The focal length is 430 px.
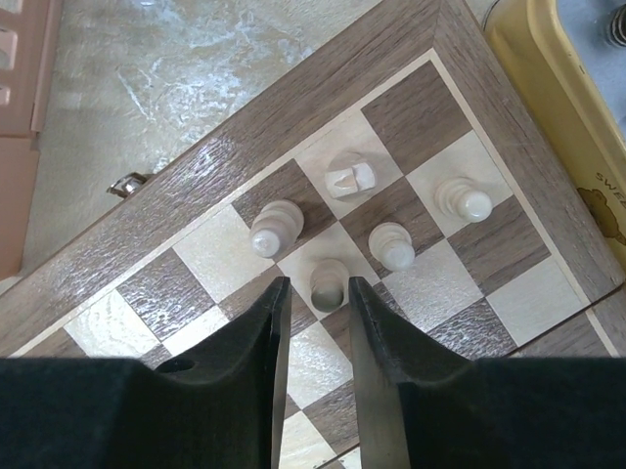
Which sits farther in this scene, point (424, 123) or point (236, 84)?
point (236, 84)

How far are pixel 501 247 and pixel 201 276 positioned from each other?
4.75 inches

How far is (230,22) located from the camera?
177mm

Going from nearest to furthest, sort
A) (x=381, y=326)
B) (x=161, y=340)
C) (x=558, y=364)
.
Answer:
(x=558, y=364) → (x=381, y=326) → (x=161, y=340)

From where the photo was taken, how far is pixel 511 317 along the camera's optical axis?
171mm

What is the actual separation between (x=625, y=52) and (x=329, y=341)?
0.171 meters

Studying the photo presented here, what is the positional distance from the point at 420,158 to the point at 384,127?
0.018m

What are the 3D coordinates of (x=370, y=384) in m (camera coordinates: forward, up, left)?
(0.083, -0.030, -0.011)

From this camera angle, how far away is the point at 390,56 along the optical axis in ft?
0.505

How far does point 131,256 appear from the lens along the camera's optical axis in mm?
173

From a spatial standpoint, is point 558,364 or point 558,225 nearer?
point 558,364

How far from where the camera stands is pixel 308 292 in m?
0.173

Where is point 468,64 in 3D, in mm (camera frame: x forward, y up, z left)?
(153, 62, -56)

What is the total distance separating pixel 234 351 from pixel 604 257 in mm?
155

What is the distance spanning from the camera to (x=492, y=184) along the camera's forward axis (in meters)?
0.161

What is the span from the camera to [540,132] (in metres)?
0.156

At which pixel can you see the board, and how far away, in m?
(195, 210), 0.168 m

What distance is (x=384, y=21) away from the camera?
0.152 m
